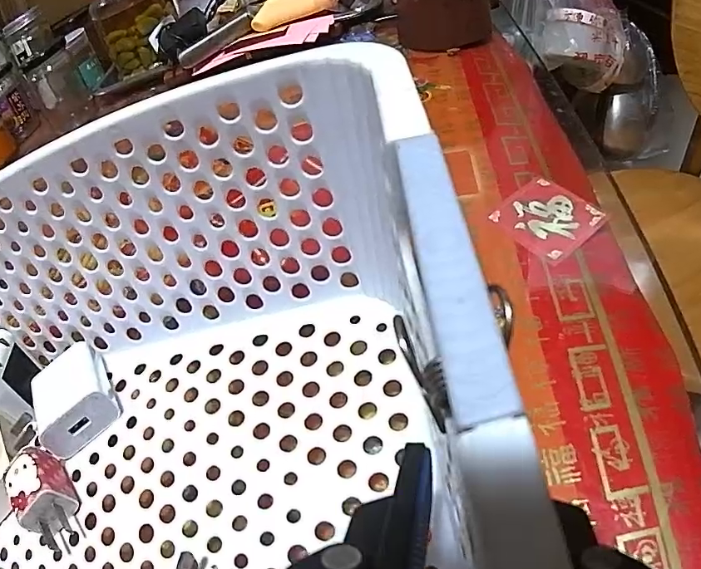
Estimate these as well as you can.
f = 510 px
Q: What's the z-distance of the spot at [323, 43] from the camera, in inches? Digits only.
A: 18.2
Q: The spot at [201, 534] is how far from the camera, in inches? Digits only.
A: 7.2
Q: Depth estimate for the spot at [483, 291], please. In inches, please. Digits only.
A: 3.1
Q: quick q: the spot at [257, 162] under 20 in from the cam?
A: Yes.
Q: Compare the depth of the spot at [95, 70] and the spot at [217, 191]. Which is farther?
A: spot at [95, 70]
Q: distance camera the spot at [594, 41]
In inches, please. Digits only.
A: 23.4
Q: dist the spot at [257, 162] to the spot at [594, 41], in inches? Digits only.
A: 24.2
